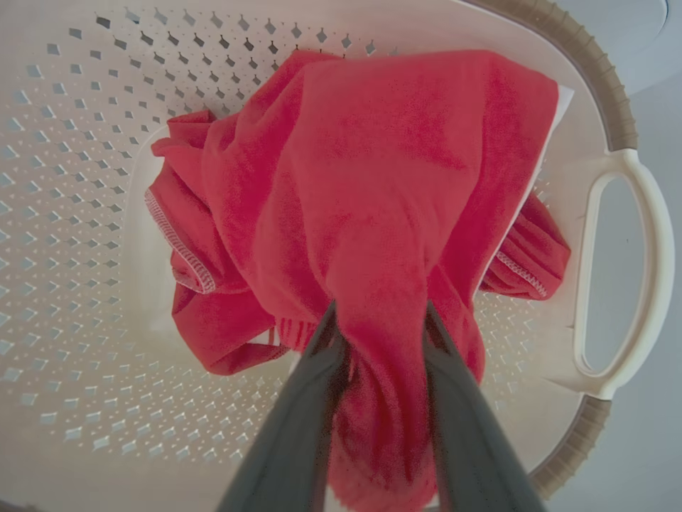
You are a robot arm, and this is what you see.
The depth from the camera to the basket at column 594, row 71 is 11 centimeters.
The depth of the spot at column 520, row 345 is 16 centimeters.
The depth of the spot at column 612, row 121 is 11 centimeters.
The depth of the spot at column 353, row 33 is 13 centimeters.
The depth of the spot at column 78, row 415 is 19 centimeters.
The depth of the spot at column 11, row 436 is 16 centimeters.
